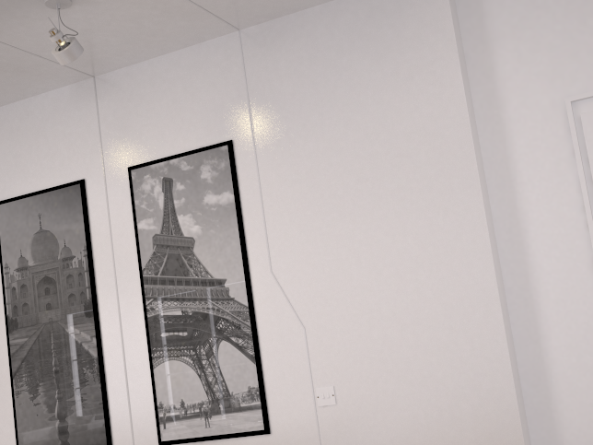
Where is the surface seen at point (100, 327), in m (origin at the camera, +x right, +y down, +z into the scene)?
(-1.26, 0.68, 5.39)

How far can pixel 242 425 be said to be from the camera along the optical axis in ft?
15.9

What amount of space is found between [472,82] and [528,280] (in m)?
1.16

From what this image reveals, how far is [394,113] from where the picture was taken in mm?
4598

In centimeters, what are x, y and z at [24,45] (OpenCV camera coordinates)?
(-159, -104, 495)

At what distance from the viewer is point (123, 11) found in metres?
4.65

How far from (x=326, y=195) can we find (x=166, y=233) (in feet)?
3.65

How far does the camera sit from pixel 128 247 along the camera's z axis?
534 centimetres

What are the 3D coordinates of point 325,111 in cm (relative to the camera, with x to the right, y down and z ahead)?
(17, -65, 479)

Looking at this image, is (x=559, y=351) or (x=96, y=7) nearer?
(x=559, y=351)

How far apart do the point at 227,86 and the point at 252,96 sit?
7.6 inches

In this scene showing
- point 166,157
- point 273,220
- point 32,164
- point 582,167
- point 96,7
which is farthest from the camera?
point 32,164

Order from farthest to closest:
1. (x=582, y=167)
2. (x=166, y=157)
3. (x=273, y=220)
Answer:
1. (x=166, y=157)
2. (x=273, y=220)
3. (x=582, y=167)

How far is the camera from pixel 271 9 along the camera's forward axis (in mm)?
4859

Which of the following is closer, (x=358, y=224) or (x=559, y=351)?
(x=559, y=351)

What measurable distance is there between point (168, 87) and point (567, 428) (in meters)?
3.17

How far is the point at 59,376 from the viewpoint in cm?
548

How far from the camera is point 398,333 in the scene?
448cm

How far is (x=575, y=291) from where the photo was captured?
423 cm

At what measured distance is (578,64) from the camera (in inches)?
170

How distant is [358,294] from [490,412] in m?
0.97

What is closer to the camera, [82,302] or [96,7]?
[96,7]

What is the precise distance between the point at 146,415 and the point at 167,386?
0.25 m
